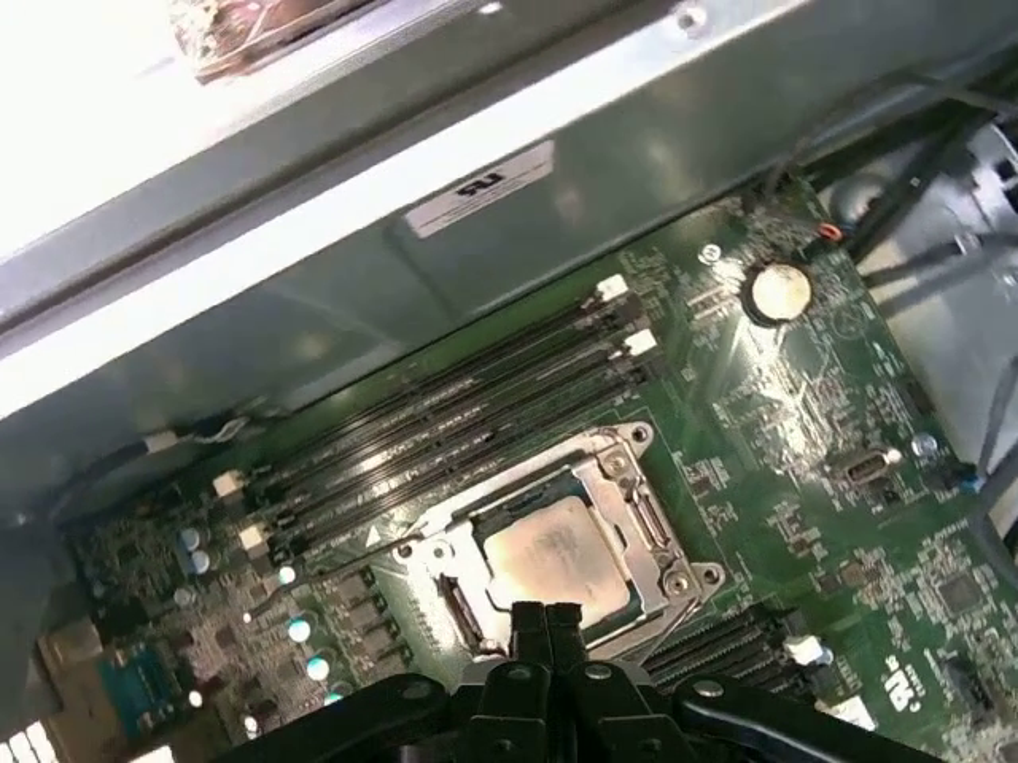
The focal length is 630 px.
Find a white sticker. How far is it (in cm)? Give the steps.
Location: (532, 166)
Endpoints: (411, 226), (552, 153)
Apparent span = √((552 − 411)² + (226 − 153)²) = 159 px
Actual span ≈ 3.0 cm
Distance = focal length × actual span ÷ apparent span = 630 × 3.0 ÷ 159 = 11.9 cm
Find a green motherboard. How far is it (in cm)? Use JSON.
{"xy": [248, 584], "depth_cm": 23.1}
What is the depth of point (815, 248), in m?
0.222
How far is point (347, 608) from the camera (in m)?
0.227
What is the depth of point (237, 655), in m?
0.229
